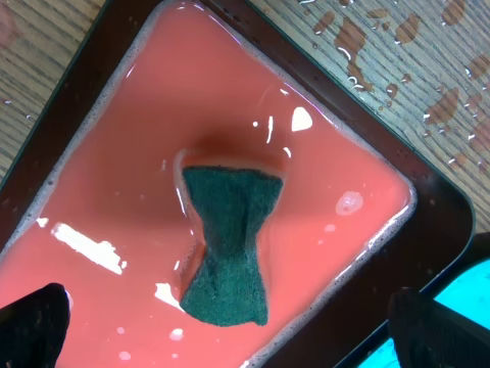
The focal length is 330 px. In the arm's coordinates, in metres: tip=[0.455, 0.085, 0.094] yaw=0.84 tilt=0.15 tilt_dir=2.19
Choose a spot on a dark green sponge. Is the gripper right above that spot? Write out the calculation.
Dark green sponge: at (231, 245)
Going straight down, the gripper lands at: (223, 211)
Offset right in the picture ≈ 0.003 m
Offset up in the picture ≈ -0.018 m
Picture right, in the arm's axes = (cos(yaw), sin(yaw)) = (cos(0.84), sin(0.84)) = (0.667, 0.745)
Picture up, in the arm's axes = (-sin(yaw), cos(yaw)) = (-0.745, 0.667)
Move = offset right × picture right + offset up × picture up = 0.003 × (0.667, 0.745) + (-0.018) × (-0.745, 0.667) = (0.015, -0.010) m
Goal = tip + move = (0.455, 0.085) + (0.015, -0.010) = (0.470, 0.075) m
Length of the move = √(0.015² + (-0.010)²) = 0.018 m
Lined up (within 0.02 m)? 0.018 < 0.02, so yes
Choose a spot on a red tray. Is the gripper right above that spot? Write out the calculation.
Red tray: at (96, 194)
Going straight down, the gripper lands at: (223, 211)
Offset right in the picture ≈ -0.071 m
Offset up in the picture ≈ 0.000 m
Picture right, in the arm's axes = (cos(yaw), sin(yaw)) = (cos(0.84), sin(0.84)) = (0.667, 0.745)
Picture up, in the arm's axes = (-sin(yaw), cos(yaw)) = (-0.745, 0.667)
Move = offset right × picture right + offset up × picture up = -0.071 × (0.667, 0.745) + 0.000 × (-0.745, 0.667) = (-0.047, -0.053) m
Goal = tip + move = (0.455, 0.085) + (-0.047, -0.053) = (0.408, 0.032) m
Length of the move = √((-0.047)² + (-0.053)²) = 0.071 m
Lined up (within 0.02 m)? 0.071 ≥ 0.02, so no
